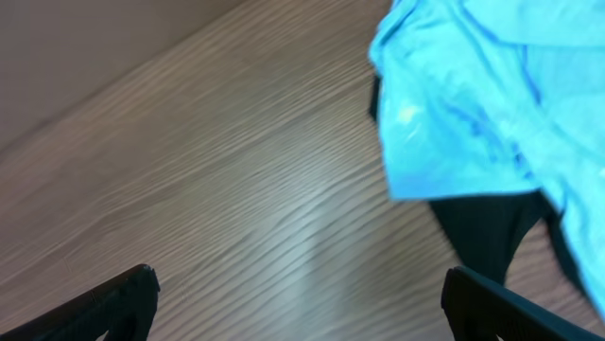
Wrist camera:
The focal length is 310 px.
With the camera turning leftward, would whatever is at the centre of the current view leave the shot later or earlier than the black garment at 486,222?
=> later
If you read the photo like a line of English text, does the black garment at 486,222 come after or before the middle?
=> after
